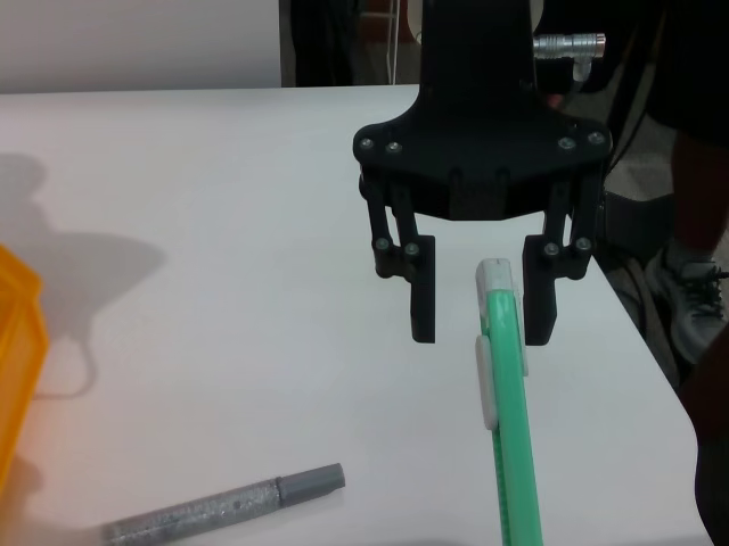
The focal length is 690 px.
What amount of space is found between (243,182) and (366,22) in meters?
1.461

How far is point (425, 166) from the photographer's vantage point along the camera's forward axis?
0.228 m

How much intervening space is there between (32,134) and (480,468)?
0.426 metres

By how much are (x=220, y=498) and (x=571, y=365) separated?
0.213 meters

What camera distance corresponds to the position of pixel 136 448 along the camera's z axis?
13.88 inches

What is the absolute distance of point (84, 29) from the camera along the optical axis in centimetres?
58.7

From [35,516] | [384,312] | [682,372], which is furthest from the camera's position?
[682,372]

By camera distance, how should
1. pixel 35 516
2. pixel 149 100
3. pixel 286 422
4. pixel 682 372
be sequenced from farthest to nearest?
pixel 682 372 → pixel 149 100 → pixel 286 422 → pixel 35 516

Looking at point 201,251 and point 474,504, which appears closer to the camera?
point 474,504

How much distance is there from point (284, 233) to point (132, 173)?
13.2 centimetres

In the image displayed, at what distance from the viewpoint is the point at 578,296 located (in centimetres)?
45.1

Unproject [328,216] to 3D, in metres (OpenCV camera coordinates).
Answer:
(-0.020, -0.043, 0.496)

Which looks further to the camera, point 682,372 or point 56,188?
point 682,372

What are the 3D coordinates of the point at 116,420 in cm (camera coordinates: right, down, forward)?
(-12.5, 7.5, 36.4)

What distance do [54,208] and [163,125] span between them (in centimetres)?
12.4

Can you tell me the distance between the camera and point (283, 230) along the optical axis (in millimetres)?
482

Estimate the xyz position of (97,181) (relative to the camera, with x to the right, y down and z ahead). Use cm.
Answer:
(-18.9, -6.9, 50.9)

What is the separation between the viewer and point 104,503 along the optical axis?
33.1 cm

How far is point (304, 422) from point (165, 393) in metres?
0.078

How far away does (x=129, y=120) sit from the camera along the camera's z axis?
0.571m

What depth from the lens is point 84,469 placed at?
0.342 m

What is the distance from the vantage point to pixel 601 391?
0.396 metres

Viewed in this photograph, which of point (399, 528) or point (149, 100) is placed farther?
point (149, 100)
